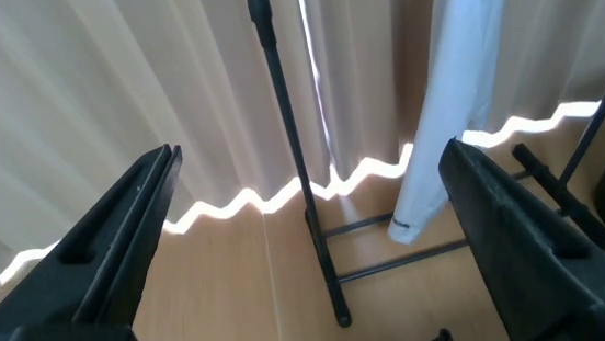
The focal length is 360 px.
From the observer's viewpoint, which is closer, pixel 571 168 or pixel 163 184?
pixel 163 184

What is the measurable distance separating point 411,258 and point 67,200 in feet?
3.432

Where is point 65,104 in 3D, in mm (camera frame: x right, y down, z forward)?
(-574, -159, 822)

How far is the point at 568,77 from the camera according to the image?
1.099 metres

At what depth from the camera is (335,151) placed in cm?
112.3

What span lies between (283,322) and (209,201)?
466 mm

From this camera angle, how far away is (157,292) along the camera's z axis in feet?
3.548

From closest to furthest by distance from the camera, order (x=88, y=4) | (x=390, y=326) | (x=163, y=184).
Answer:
(x=163, y=184) < (x=88, y=4) < (x=390, y=326)

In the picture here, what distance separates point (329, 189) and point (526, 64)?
2.232 feet

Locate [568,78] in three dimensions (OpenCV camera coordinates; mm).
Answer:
(793, -276, 1103)

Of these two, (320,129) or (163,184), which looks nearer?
(163,184)

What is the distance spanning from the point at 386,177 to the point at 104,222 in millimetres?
1155

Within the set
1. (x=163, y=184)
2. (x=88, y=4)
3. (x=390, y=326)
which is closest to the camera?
(x=163, y=184)

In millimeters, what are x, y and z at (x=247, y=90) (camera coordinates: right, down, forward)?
(-142, -203, 897)

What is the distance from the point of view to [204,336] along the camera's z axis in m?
0.978

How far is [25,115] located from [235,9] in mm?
574

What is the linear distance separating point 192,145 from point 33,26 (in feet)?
1.465

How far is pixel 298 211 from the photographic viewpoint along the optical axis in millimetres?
1182

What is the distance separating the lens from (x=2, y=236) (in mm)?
1119

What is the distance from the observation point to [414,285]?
3.236 feet

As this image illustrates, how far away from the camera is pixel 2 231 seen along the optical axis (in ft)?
3.614

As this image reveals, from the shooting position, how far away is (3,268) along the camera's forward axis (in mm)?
1238
